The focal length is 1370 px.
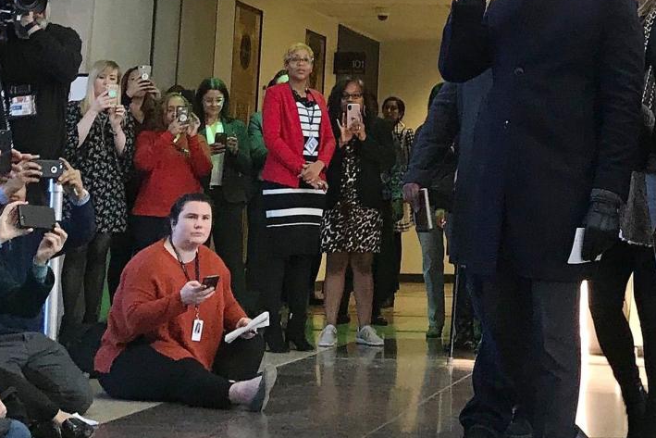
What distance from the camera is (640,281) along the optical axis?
4.20m

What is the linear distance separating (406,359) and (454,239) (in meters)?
3.98

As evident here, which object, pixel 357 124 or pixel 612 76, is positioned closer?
pixel 612 76

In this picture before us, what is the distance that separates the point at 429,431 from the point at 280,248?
311 centimetres

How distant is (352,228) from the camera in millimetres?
8373

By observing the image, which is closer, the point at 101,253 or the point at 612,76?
the point at 612,76

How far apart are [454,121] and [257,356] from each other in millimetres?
1902

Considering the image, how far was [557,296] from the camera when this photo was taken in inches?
137

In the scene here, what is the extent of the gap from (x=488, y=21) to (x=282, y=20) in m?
9.37

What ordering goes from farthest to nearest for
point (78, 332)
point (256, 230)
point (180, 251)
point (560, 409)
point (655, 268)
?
1. point (256, 230)
2. point (78, 332)
3. point (180, 251)
4. point (655, 268)
5. point (560, 409)

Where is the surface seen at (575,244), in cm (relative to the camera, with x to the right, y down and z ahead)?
(62, 6, 342)

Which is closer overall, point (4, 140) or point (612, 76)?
point (612, 76)

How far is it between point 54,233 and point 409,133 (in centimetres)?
572

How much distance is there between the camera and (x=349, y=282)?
37.6 feet

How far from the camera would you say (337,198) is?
8509 mm

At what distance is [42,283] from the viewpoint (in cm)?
444

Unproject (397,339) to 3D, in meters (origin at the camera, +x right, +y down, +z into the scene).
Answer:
(0.45, 0.78, 8.89)

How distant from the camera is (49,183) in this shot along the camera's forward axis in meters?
5.30

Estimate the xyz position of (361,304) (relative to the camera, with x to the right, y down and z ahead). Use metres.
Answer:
(0.21, 0.53, 8.55)

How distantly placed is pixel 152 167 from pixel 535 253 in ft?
16.3

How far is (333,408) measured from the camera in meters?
5.64

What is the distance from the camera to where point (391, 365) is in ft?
24.1

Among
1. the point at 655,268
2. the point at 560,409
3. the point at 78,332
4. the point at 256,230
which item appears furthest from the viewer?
the point at 256,230
